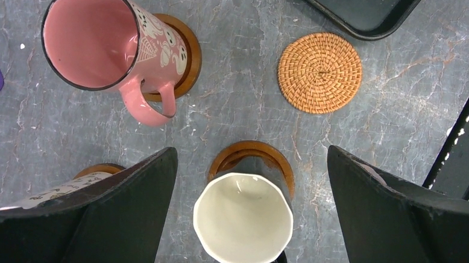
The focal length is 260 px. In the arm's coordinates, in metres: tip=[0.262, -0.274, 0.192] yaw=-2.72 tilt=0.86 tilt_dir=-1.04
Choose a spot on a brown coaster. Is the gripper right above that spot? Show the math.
Brown coaster: pixel (320, 65)
Going straight down, the gripper lands at: (270, 129)
Offset right in the picture: about 0.060 m
Offset up in the picture: about 0.076 m
Picture right, in the arm's axes = (cos(yaw), sin(yaw)) = (cos(-2.72), sin(-2.72)) = (-0.912, -0.409)
Picture up, in the arm's axes = (-sin(yaw), cos(yaw)) = (0.409, -0.912)
Move = offset right * picture right + offset up * picture up = 0.060 * (-0.912, -0.409) + 0.076 * (0.409, -0.912) = (-0.024, -0.094) m
New position = tip + move = (0.262, -0.274) + (-0.024, -0.094) = (0.238, -0.368) m
Length of the move = sqrt((-0.024)^2 + (-0.094)^2) = 0.097 m
Lined up (within 0.02 m)? 0.097 >= 0.02, so no
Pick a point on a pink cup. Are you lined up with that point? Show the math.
Pink cup: pixel (114, 49)
Going straight down, the gripper lands at: (270, 129)
Offset right in the picture: about -0.177 m
Offset up in the picture: about 0.095 m
Picture right, in the arm's axes = (cos(yaw), sin(yaw)) = (cos(-2.72), sin(-2.72)) = (-0.912, -0.409)
Picture up, in the arm's axes = (-sin(yaw), cos(yaw)) = (0.409, -0.912)
Move = offset right * picture right + offset up * picture up = -0.177 * (-0.912, -0.409) + 0.095 * (0.409, -0.912) = (0.200, -0.014) m
New position = tip + move = (0.262, -0.274) + (0.200, -0.014) = (0.462, -0.288) m
Length of the move = sqrt(0.200^2 + (-0.014)^2) = 0.200 m
Lined up (within 0.02 m)? 0.200 >= 0.02, so no
